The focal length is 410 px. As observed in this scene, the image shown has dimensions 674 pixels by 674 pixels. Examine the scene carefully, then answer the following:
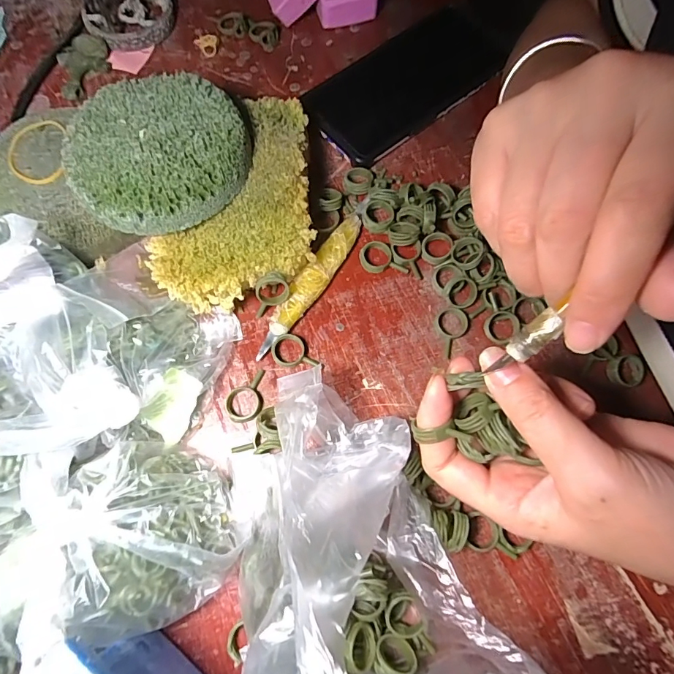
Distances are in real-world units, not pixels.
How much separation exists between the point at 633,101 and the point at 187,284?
0.217 m

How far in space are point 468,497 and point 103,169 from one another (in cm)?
25.8

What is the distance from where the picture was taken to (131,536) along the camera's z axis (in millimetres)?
187

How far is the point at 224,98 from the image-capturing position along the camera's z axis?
252 mm

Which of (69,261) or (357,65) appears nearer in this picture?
(69,261)

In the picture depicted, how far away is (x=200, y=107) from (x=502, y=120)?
174 mm

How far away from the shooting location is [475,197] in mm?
173

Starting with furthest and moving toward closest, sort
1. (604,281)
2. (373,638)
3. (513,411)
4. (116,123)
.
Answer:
(116,123)
(373,638)
(513,411)
(604,281)

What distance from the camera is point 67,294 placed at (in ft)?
0.771

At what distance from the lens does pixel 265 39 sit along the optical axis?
0.341 metres

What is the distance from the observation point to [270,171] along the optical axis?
0.841ft

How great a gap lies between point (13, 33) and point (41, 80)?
63 mm

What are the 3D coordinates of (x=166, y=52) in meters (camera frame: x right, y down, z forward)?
(-0.137, -0.228, 0.342)

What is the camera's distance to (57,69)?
332mm

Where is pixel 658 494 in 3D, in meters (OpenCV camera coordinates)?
(0.112, 0.055, 0.143)

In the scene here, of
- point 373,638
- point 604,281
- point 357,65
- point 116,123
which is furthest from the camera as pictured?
point 357,65

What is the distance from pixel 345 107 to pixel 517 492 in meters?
0.284

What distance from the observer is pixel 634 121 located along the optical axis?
131 mm

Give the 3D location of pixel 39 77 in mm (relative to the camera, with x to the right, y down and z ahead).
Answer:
(-227, -197, 323)

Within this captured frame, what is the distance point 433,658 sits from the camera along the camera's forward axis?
20.1 cm

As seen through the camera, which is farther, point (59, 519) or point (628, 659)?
point (628, 659)

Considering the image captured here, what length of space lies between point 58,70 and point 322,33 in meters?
0.213

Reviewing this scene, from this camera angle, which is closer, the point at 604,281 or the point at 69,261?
the point at 604,281
